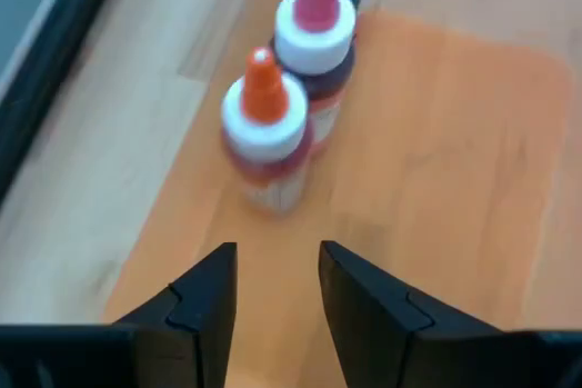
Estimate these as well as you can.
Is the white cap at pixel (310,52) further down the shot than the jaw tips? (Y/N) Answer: N
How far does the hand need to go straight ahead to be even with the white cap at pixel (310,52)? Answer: 4.8 centimetres
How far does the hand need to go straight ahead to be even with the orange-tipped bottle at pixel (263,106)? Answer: 2.6 centimetres
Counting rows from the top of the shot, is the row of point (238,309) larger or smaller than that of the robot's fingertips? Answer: larger
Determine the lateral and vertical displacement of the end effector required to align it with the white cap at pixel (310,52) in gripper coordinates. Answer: right 1.3 centimetres, then up 6.0 centimetres
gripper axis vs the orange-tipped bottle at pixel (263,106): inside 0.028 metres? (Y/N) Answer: N
